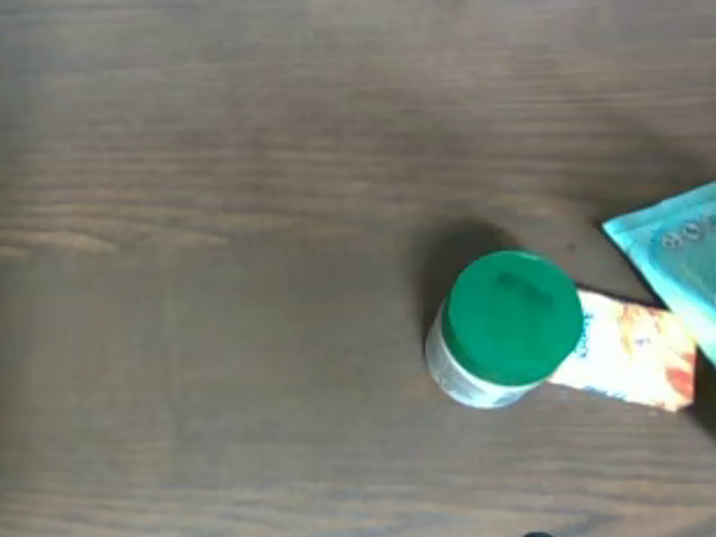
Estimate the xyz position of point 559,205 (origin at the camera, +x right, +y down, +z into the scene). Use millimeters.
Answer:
(123, -39, 509)

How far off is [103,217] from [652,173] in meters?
0.355

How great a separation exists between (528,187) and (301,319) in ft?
0.559

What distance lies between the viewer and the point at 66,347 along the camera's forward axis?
0.451 m

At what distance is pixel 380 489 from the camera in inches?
17.24

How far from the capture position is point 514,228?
50.2 centimetres

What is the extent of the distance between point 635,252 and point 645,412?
0.096 metres

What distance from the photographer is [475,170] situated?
0.514 m

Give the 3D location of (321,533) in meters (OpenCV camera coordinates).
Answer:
(-0.021, 0.151, 0.426)

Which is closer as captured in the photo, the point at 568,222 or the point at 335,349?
the point at 335,349

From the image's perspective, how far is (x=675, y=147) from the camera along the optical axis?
530 millimetres

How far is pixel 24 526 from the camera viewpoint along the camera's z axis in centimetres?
41.1

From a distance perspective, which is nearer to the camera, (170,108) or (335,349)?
(335,349)

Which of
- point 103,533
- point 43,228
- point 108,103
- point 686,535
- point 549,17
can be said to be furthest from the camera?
point 549,17

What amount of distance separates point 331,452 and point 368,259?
0.123m

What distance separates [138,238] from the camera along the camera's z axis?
481 mm

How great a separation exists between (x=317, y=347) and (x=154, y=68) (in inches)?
9.19

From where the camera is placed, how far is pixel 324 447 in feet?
1.455

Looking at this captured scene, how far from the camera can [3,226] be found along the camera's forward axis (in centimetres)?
47.7

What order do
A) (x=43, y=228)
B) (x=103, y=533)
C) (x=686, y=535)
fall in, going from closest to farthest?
(x=103, y=533), (x=686, y=535), (x=43, y=228)

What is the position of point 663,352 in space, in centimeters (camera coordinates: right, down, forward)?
(17.6, 5.0, 47.9)
